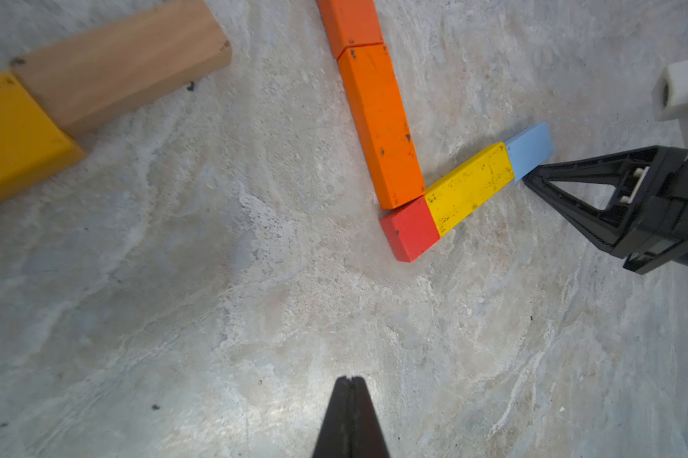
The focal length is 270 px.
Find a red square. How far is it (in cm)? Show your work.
Location: (409, 233)
Edges: (400, 207), (422, 253)
Apparent size = √((422 - 400)² + (253 - 207)²) = 51 px
Physical size ≈ 3.2 cm
Depth = focal length × physical size / apparent size = 270 × 3.2 / 51 = 16.9 cm
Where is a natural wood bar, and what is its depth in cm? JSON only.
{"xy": [122, 60], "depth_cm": 11.0}
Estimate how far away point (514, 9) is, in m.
0.239
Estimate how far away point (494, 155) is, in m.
0.207
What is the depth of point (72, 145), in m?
0.105
